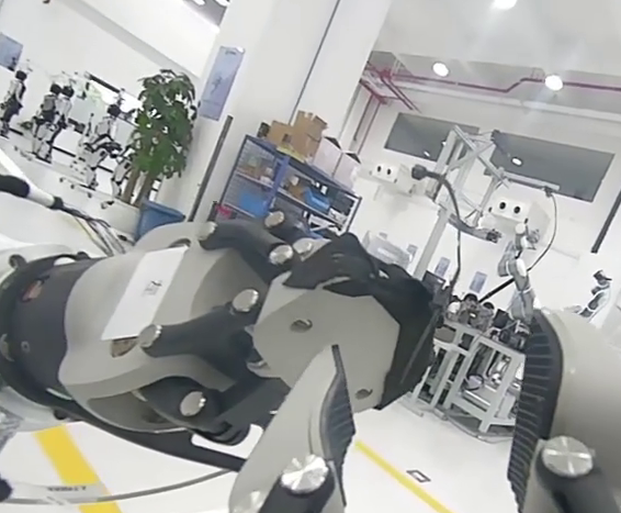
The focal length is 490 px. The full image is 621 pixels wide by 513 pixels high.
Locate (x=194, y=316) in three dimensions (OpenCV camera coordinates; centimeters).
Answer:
(-3.4, 2.1, 16.7)

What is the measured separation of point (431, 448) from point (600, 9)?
4843 mm

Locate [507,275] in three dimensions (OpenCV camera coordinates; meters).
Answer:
(1.672, 0.154, 3.940)

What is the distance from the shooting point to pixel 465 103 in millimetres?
7583

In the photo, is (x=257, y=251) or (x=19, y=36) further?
(x=19, y=36)

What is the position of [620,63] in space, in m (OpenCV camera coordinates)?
(3.526, -2.206, 5.340)

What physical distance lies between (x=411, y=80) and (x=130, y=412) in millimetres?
8448

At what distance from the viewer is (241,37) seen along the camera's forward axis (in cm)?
539.6

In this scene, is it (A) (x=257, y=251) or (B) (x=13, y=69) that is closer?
(A) (x=257, y=251)

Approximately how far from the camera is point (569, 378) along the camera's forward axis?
8.1cm

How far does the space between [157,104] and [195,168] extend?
28.92 inches

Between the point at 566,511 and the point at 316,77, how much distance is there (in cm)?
572.9

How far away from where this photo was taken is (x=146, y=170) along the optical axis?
577.0 cm

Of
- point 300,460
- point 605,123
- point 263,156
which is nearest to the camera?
point 300,460

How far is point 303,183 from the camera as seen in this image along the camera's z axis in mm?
5347

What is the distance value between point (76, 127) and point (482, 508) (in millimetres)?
7091

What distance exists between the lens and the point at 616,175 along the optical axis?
20.336 ft

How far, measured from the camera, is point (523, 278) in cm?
379.1

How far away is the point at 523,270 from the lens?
3.801 meters

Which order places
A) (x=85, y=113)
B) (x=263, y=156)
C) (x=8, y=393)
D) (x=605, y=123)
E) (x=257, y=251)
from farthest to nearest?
(x=85, y=113) > (x=605, y=123) > (x=263, y=156) > (x=8, y=393) > (x=257, y=251)

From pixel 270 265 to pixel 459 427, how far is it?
4.077 metres

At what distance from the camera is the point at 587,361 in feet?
0.270

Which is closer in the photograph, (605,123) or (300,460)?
(300,460)
